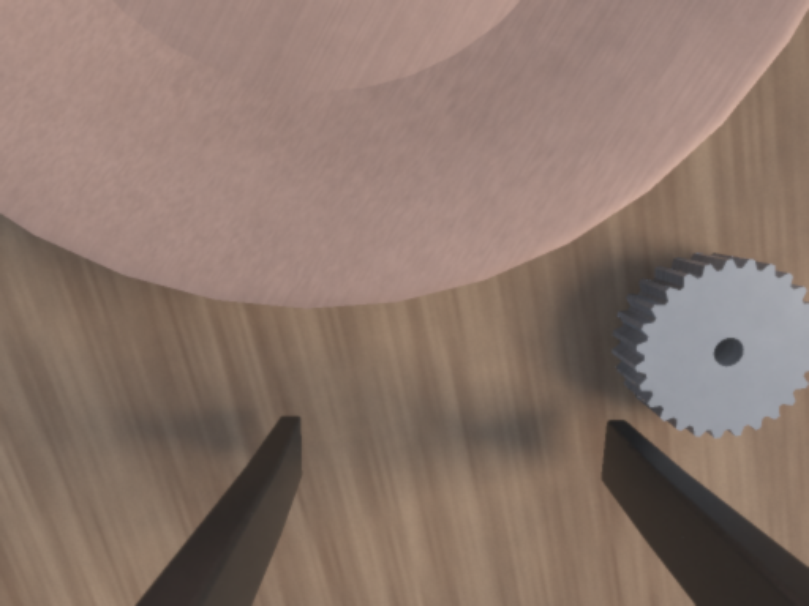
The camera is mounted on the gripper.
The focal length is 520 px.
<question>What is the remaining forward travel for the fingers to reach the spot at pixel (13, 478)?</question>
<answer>0.8 centimetres</answer>
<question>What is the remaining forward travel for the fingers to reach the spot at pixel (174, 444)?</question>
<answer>0.9 centimetres</answer>
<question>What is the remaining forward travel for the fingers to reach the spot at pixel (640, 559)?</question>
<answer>1.1 centimetres</answer>
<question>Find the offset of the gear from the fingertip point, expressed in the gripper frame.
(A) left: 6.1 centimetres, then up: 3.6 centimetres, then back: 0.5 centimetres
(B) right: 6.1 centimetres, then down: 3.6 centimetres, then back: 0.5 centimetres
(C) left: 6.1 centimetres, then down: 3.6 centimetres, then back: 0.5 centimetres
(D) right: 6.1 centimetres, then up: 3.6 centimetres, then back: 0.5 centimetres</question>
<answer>(D)</answer>
